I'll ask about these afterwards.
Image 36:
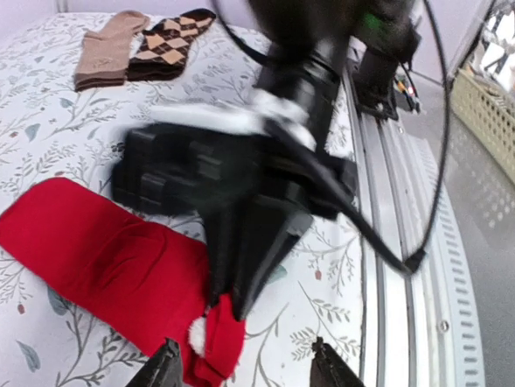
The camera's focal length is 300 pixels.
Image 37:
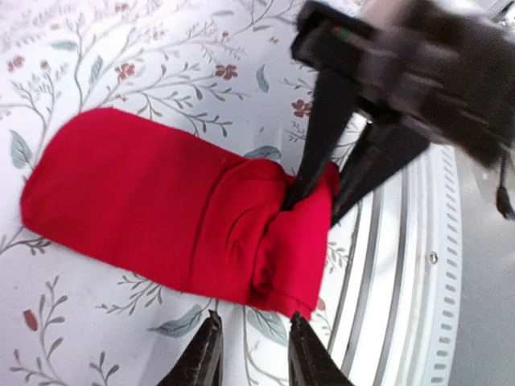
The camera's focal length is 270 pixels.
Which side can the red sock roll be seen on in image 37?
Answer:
left
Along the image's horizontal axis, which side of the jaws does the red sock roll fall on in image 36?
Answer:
left
